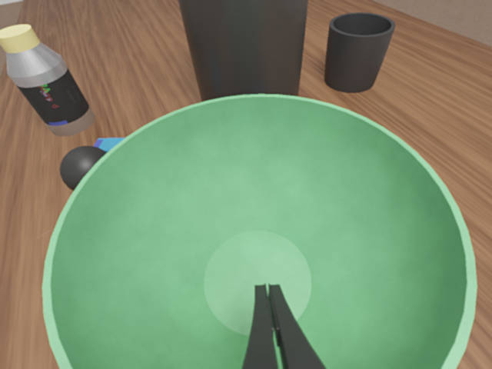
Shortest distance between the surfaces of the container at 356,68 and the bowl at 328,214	0.161 meters
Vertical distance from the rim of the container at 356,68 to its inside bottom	0.058 meters
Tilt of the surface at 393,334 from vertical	27°
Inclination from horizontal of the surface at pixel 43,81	90°
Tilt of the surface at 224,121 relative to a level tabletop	79°
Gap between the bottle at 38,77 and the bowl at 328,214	0.177 meters
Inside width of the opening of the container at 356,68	0.060 meters
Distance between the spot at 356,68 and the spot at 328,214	0.197 meters
